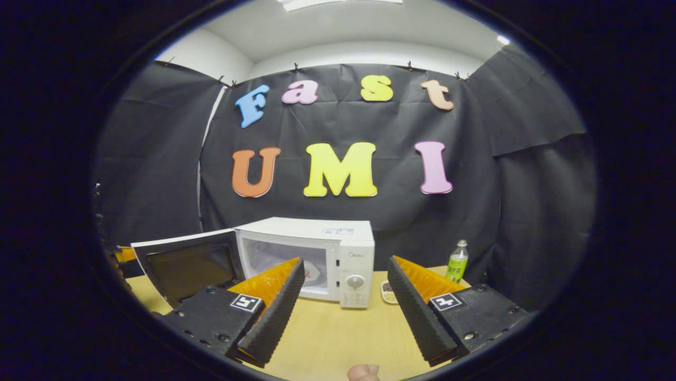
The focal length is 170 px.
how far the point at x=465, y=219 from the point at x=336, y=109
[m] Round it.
0.92
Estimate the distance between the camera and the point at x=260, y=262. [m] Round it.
0.50
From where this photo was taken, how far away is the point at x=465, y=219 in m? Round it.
0.65
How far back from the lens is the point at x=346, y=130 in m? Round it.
0.79
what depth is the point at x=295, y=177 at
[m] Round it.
0.81
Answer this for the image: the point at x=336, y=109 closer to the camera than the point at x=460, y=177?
No
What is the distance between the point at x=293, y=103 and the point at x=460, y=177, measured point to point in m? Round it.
1.00
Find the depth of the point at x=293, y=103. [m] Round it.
0.83
